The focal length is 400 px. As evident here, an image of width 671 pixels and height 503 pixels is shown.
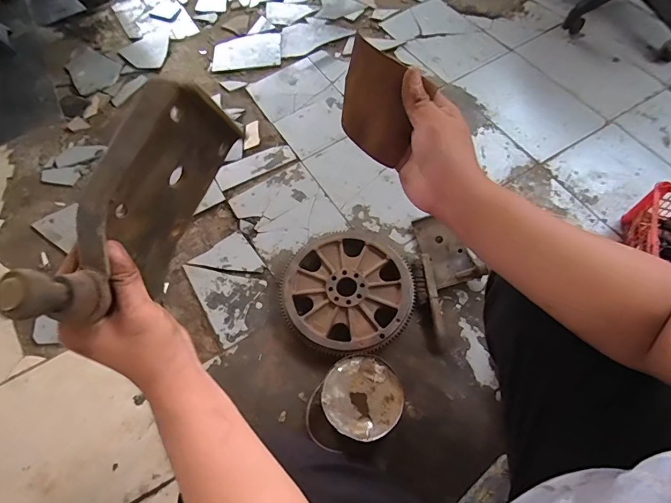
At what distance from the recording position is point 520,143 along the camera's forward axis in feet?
3.617

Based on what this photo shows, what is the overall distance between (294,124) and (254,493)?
1076 mm

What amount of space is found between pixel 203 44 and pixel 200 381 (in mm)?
1372

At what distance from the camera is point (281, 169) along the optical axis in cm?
115.8

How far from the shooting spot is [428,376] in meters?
0.880

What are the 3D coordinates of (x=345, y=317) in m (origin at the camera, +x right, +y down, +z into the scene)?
(0.020, 0.150, 0.923)

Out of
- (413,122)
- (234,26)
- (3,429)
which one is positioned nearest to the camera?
(413,122)

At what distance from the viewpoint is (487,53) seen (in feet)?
4.008

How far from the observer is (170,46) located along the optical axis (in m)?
1.385

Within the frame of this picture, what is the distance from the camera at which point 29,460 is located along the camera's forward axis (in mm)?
850

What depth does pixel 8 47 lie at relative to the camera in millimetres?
1336

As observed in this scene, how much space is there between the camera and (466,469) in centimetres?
80.6

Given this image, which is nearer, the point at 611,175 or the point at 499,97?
the point at 611,175

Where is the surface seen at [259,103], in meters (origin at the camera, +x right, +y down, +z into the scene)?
(-0.241, -0.466, 1.256)

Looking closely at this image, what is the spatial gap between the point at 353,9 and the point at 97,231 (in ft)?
4.599

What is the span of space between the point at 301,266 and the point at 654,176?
859mm

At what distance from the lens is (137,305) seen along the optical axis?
1.017 feet

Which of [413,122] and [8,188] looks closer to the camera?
[413,122]

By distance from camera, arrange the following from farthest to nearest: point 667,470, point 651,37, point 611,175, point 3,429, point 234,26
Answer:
point 234,26, point 651,37, point 611,175, point 3,429, point 667,470

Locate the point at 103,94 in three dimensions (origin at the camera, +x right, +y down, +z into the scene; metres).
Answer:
(-0.764, -0.514, 1.290)

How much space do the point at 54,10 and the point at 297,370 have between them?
1.583m

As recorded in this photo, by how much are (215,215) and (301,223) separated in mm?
251

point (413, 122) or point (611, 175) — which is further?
point (611, 175)
